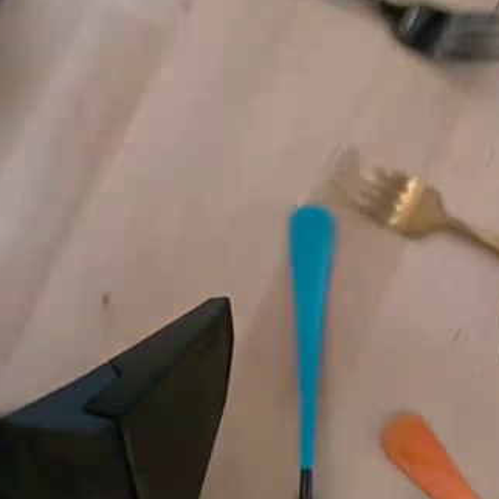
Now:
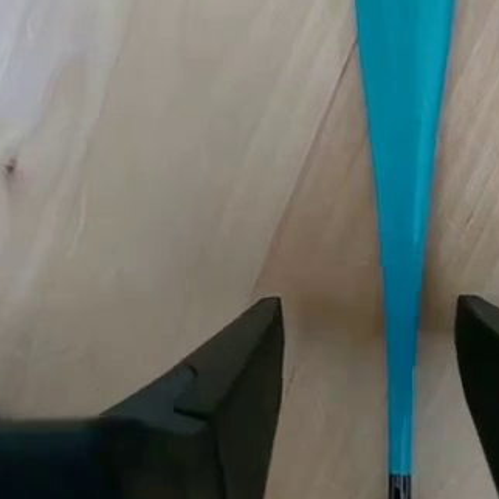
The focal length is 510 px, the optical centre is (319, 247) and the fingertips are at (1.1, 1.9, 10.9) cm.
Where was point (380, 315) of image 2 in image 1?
[299, 376]
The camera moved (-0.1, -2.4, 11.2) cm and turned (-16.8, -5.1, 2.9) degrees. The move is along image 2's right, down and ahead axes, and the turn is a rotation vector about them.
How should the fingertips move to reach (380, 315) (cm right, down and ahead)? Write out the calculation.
Match in image 1: (299, 376)
Lens distortion: small
Without the rotation = (299, 376) rotated by (16.8, 5.1, -2.9) degrees = (347, 223)
Disparity in y = 223 - 315 = -92 px
Pixels from centre = 223 - 247 = -24 px
Depth = (focal length * move down - pixels from centre * move ahead) / disparity = (510 * (-2.4) - (-24) * 11.2) / (-92) = (-1224 - (-268.8)) / (-92) = -955.2 / (-92) = 10.4 cm
Right of the camera = (x - centre x) * depth / focal length = (380 - 319) * 10.4 / 510 = 1.2 cm
Down from the camera = (y - centre y) * depth / focal length = (315 - 247) * 10.4 / 510 = 1.4 cm
From the fingertips = (right, down, depth) - fingertips = (1.2, 1.4, 10.4) - (1.1, 1.9, 10.9) = (0.1, -0.5, -0.5) cm
Would closing now pinch that exact spot? yes
